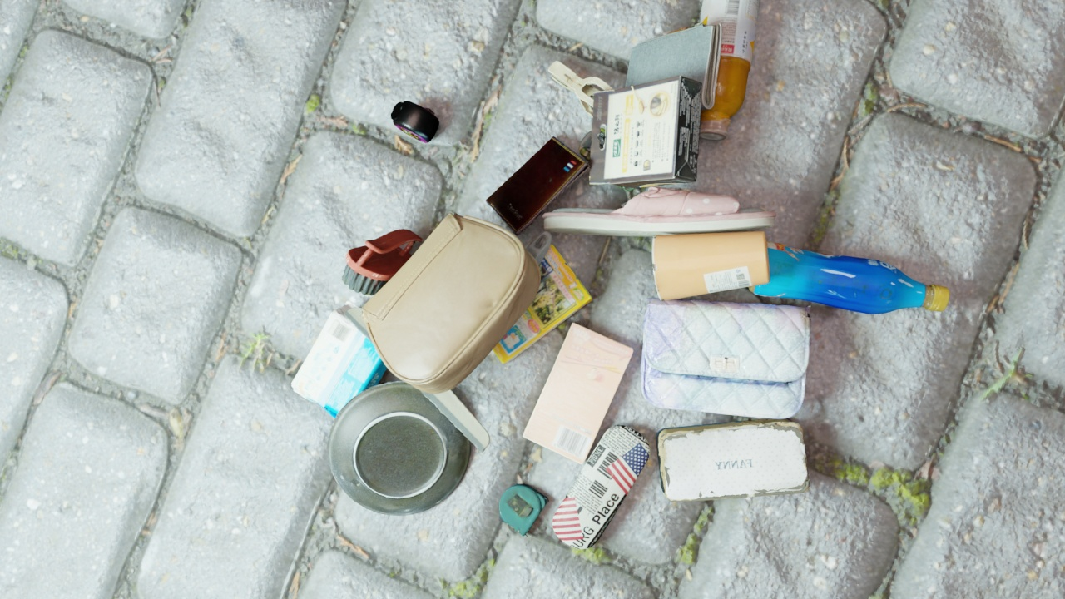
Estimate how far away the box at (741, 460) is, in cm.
90.9
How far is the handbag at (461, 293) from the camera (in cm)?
87.3
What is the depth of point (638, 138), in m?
0.859
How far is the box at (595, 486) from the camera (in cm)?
93.8
